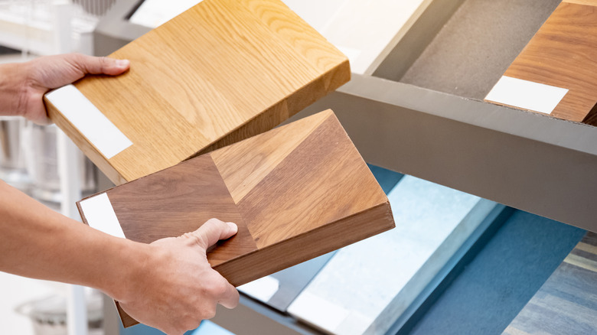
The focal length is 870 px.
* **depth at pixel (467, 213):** 115 centimeters
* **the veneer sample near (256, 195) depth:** 87 centimeters
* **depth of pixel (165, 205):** 88 centimeters
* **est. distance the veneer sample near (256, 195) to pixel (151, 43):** 28 centimeters
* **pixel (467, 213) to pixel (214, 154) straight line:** 40 centimeters
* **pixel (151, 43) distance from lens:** 104 centimeters
